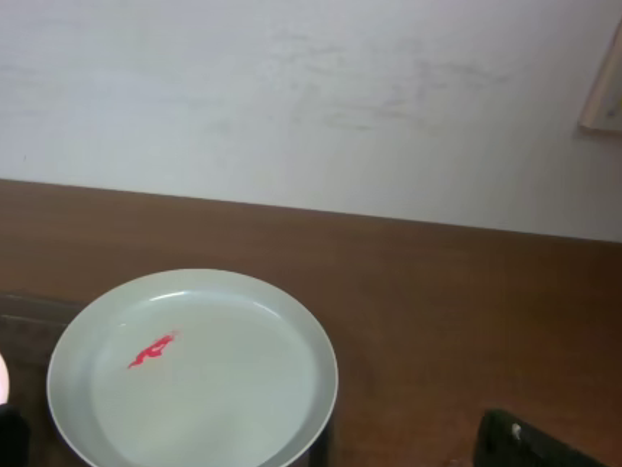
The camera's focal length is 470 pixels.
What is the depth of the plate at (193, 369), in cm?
30.4
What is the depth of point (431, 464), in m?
0.289
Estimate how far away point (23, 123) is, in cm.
60.6
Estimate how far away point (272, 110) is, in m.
0.576
